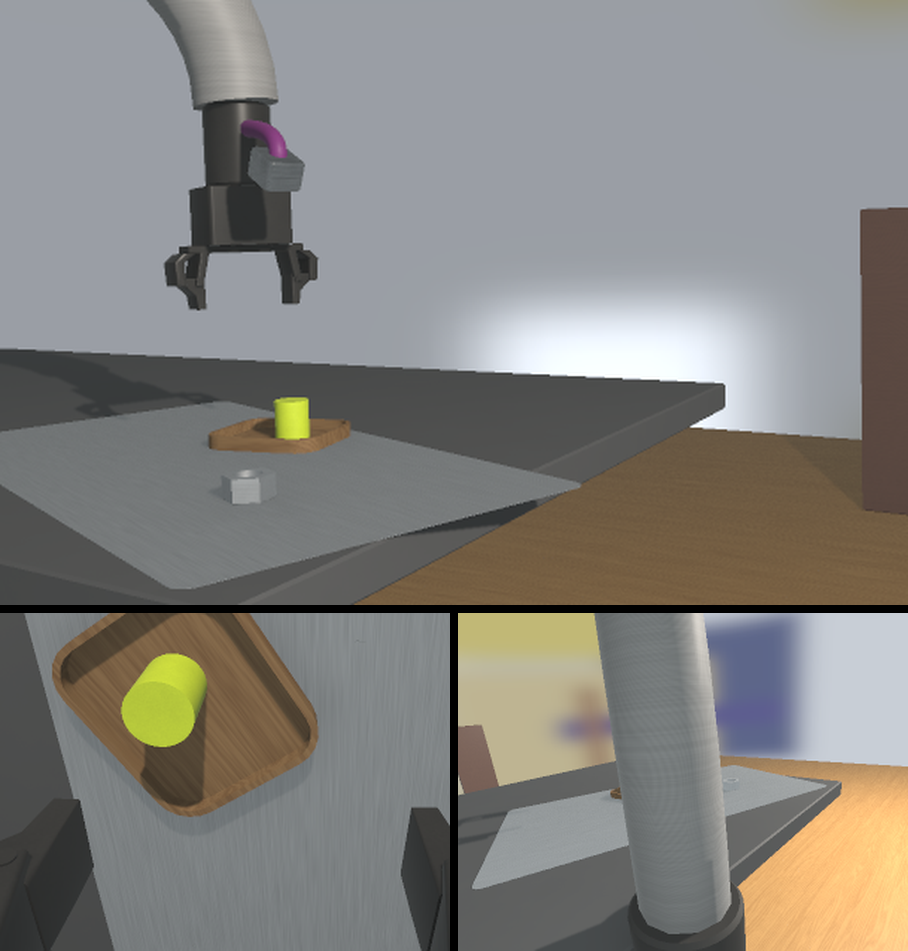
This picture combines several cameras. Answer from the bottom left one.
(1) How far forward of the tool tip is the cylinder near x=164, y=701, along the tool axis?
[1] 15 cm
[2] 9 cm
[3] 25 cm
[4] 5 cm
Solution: 2
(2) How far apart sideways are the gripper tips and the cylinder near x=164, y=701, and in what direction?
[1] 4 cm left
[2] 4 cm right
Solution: 1
